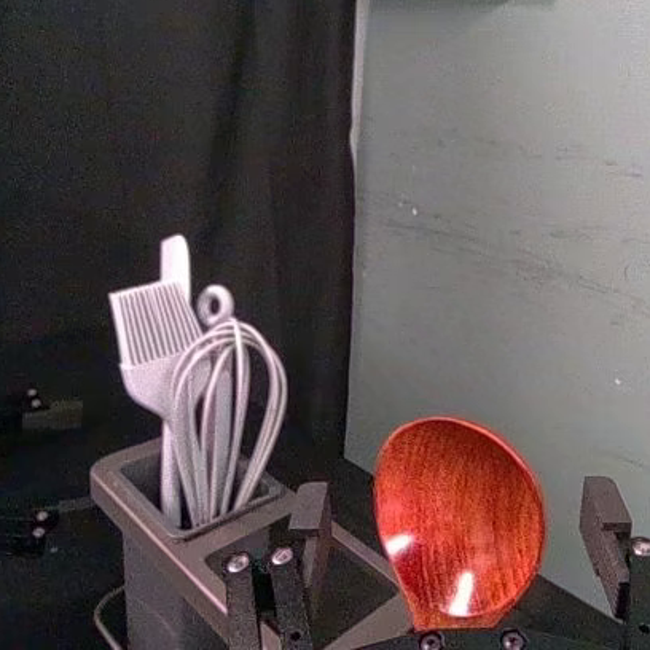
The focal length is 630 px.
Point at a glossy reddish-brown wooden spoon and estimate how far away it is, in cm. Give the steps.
Position in the image: (458, 499)
Endpoints: (379, 525), (544, 519)
Apparent size = √((544 − 379)² + (525 − 519)²) = 165 px
True size ≈ 5.6 cm
Distance from the camera = focal length × true size / apparent size = 630 × 5.6 / 165 = 21.4 cm
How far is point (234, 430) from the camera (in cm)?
25.9
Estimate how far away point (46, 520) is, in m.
0.342
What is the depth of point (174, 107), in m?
0.781
